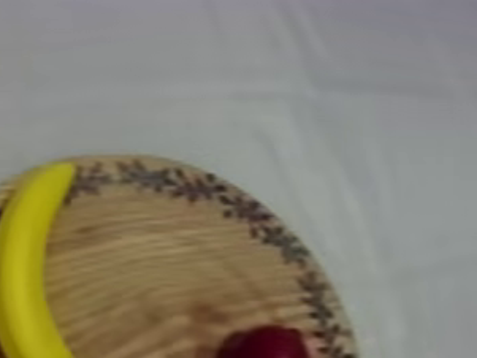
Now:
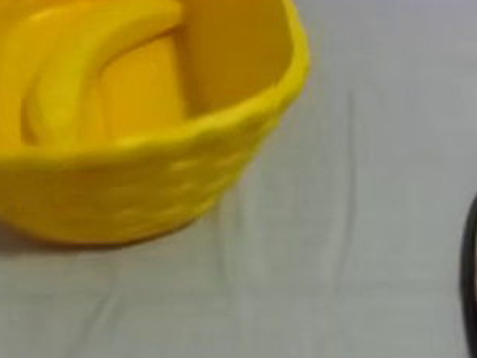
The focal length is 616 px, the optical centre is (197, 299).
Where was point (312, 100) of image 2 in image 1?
out of view
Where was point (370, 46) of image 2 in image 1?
out of view
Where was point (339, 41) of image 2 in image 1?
out of view
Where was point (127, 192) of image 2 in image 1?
out of view
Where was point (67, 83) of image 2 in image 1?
out of view
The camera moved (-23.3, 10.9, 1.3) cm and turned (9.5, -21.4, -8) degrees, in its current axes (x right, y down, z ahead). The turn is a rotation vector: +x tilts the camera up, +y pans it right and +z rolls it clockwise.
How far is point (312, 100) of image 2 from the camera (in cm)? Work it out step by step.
In image 1: out of view, so can't triangulate
Estimated depth ≈ 40.5 cm
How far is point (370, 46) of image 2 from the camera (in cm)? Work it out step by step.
In image 1: out of view, so can't triangulate
Estimated depth ≈ 43.4 cm
